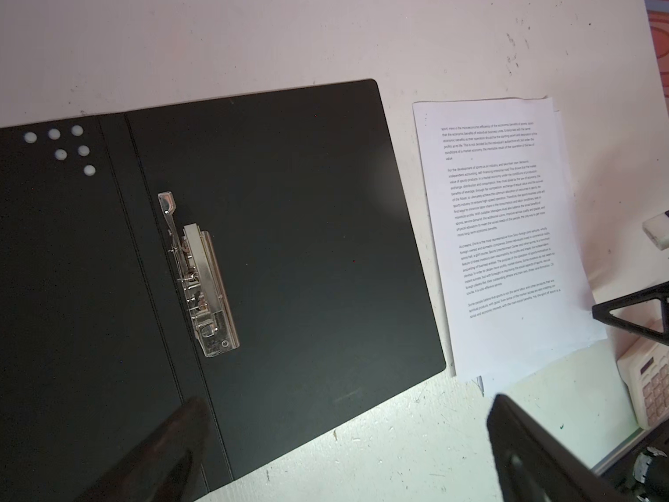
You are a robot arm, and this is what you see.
The open folder at (307, 219) — depth? 288 mm
Relative to the camera, is point (312, 141) nearer than point (450, 187)? Yes
Next: depth of point (655, 387) minus depth of point (260, 12). 121 mm
What depth would a depth sensor at the camera report for point (6, 413)? 222 mm
